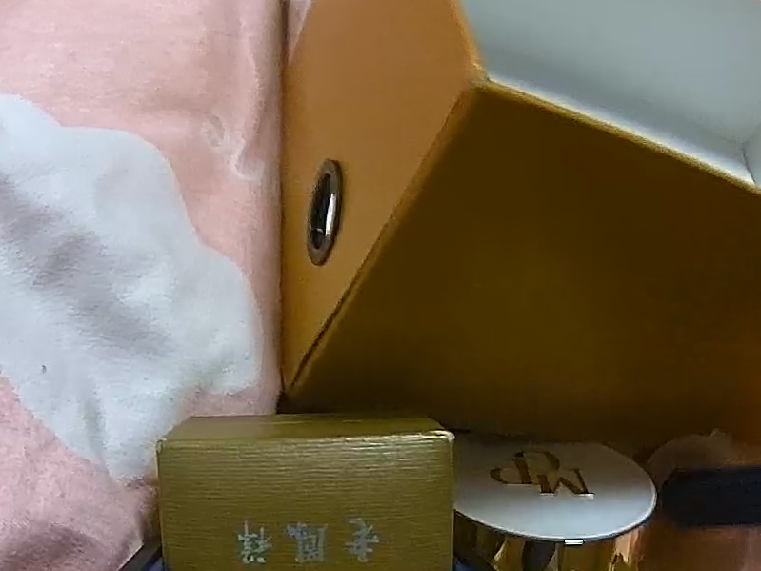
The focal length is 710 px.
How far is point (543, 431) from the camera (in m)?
0.186
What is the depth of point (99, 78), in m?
0.187
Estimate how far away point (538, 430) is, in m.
0.186
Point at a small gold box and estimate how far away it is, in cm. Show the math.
Pixel: (308, 568)
Endpoints: (166, 564), (452, 558)
Span in the image = √((452 − 166)² + (564 − 558)²) = 286 px
Physical span ≈ 5.2 cm
Distance from the camera = focal length × physical span / span in the image = 710 × 5.2 / 286 = 12.9 cm
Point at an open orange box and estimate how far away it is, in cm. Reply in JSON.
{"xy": [597, 281], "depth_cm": 13.9}
